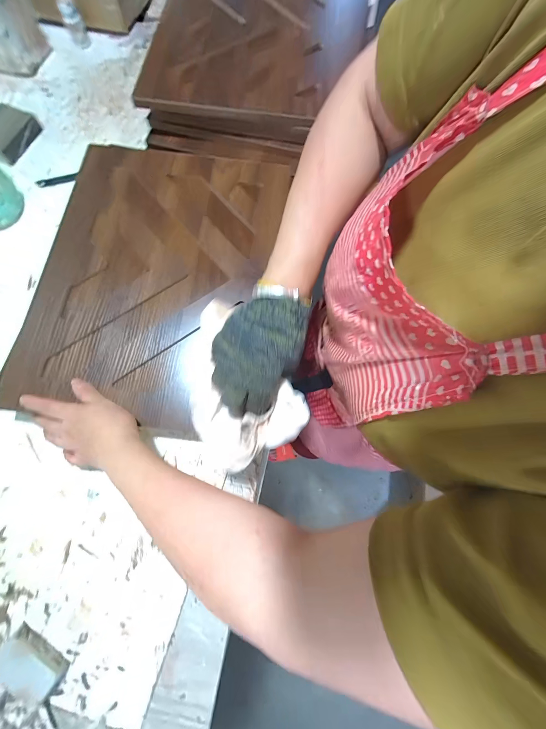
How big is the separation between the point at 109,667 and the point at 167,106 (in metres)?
0.76

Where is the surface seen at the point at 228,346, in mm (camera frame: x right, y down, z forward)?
(-45, -19, 272)

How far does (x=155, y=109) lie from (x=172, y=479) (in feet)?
1.84

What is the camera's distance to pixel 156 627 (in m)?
0.32

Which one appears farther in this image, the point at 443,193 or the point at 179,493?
the point at 179,493

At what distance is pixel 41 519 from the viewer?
1.104 ft

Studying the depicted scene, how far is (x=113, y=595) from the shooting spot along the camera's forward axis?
1.061 ft

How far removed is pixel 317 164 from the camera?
26.9cm

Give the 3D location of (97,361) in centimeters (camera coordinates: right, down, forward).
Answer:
(-23.2, -0.5, 35.3)

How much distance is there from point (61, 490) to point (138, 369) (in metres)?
0.18

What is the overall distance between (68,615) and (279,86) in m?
0.81

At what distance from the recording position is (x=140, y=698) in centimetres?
30.4

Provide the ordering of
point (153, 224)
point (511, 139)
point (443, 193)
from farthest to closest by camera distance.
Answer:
point (153, 224), point (443, 193), point (511, 139)

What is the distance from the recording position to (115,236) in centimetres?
39.4

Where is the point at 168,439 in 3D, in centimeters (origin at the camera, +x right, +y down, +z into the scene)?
(-14.2, 10.0, 36.7)

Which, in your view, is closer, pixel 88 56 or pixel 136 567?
pixel 136 567

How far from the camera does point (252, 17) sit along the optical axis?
1.564 ft

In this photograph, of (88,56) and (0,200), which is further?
(88,56)

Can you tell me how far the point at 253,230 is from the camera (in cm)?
41.6

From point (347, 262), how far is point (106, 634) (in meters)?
0.47

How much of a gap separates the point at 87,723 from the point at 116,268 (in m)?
0.53

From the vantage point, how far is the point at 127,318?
37.0cm

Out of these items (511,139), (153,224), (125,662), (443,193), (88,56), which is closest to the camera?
(511,139)
